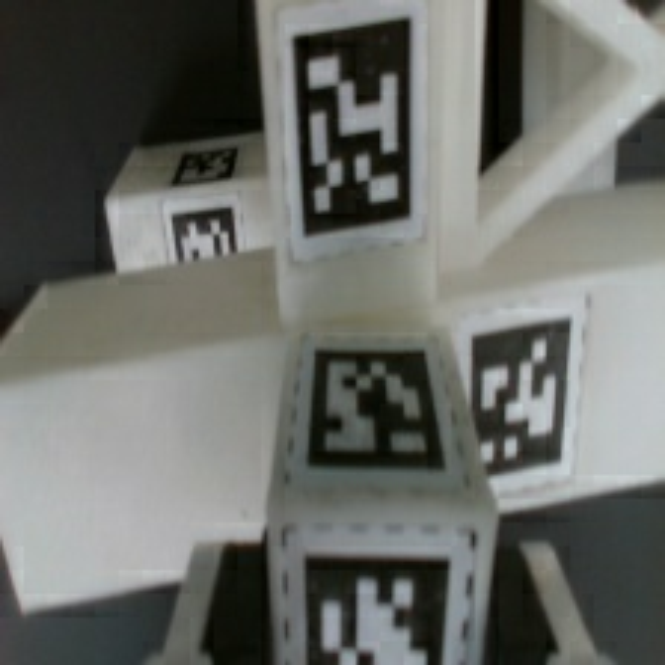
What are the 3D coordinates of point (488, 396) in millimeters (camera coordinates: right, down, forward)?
(33, 8, 102)

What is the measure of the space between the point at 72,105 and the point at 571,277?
16.1 cm

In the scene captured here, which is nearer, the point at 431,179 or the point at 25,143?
the point at 431,179

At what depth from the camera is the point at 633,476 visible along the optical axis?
4.28 inches

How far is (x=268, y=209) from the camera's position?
165 mm

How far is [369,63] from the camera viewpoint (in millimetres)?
84

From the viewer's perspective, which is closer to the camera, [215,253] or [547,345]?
[547,345]

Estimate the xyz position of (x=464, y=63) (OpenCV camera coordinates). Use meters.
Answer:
(0.025, -0.029, 0.093)

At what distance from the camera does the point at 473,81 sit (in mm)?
94

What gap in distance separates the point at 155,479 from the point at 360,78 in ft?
0.204

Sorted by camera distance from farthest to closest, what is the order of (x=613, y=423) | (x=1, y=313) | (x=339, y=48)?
(x=1, y=313)
(x=613, y=423)
(x=339, y=48)

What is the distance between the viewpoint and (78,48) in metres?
0.161

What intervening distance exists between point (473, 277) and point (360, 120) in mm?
33

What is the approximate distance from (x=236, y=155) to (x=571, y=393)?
0.122m

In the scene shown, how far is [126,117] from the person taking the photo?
0.170 metres

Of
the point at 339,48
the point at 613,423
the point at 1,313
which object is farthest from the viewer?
the point at 1,313

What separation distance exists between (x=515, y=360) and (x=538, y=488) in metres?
0.020

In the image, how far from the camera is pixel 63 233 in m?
0.176

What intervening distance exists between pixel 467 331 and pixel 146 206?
0.115 m

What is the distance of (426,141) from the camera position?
3.49 inches

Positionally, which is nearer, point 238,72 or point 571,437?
point 571,437

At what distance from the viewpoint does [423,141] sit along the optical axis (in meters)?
0.089

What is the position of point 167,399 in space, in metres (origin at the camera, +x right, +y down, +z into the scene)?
(-0.034, 0.008, 0.095)
